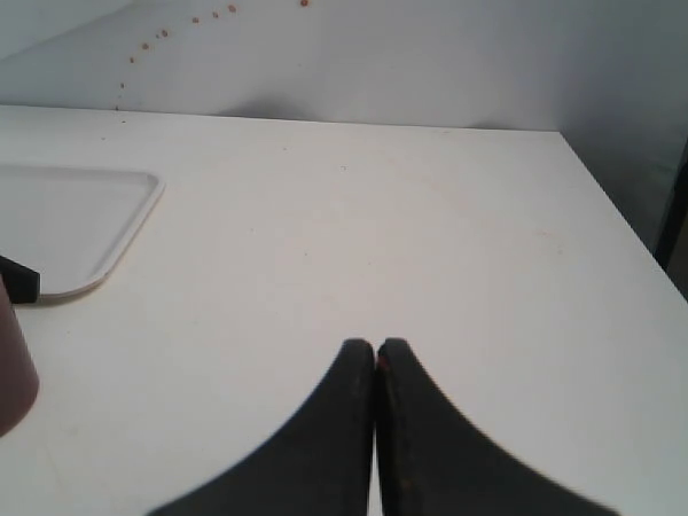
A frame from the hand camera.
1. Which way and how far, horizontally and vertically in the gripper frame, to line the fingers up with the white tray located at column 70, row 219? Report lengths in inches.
Left 9.7 in and down 2.7 in.
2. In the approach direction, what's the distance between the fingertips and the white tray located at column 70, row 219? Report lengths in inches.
About 14.2 in.
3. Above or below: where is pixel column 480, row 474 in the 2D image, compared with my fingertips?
Below.
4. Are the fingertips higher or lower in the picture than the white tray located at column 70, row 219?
Lower.
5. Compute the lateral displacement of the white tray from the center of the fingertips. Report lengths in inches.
Left 9.7 in.
